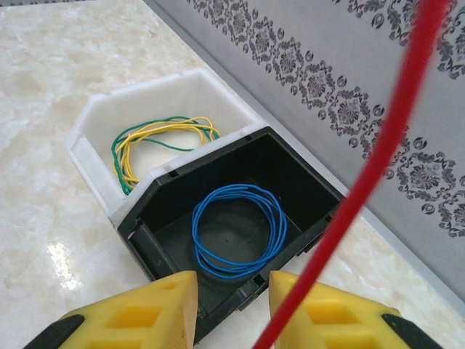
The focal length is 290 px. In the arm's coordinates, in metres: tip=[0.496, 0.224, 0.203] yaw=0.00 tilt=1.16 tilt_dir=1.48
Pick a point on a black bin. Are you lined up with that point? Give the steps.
Black bin: pixel (145, 218)
Where the gripper would land, going straight down: below the image
Offset right in the image ≈ -0.052 m
Offset up in the image ≈ 0.106 m
Image right, in the arm's axes = (cos(yaw), sin(yaw)) = (cos(0.00), sin(0.00)) = (1.000, 0.000)
Image up, in the arm's axes = (-sin(yaw), cos(yaw)) = (0.000, 1.000)
Move = offset right × image right + offset up × image up = -0.052 × (1.000, 0.000) + 0.106 × (0.000, 1.000) = (-0.052, 0.106) m
Goal = tip + move = (0.496, 0.224) + (-0.052, 0.106) = (0.444, 0.330) m
Length of the move = √((-0.052)² + 0.106²) = 0.118 m
Lined up (within 0.02 m)? 0.118 ≥ 0.02, so no
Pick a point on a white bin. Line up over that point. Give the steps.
White bin: pixel (91, 138)
Where the gripper would land, going straight down: below the image
Offset right in the image ≈ -0.127 m
Offset up in the image ≈ 0.196 m
Image right, in the arm's axes = (cos(yaw), sin(yaw)) = (cos(0.00), sin(0.00)) = (1.000, 0.000)
Image up, in the arm's axes = (-sin(yaw), cos(yaw)) = (0.000, 1.000)
Move = offset right × image right + offset up × image up = -0.127 × (1.000, 0.000) + 0.196 × (0.000, 1.000) = (-0.127, 0.196) m
Goal = tip + move = (0.496, 0.224) + (-0.127, 0.196) = (0.369, 0.420) m
Length of the move = √((-0.127)² + 0.196²) = 0.234 m
Lined up already (within 0.02 m)? 0.234 ≥ 0.02, so no
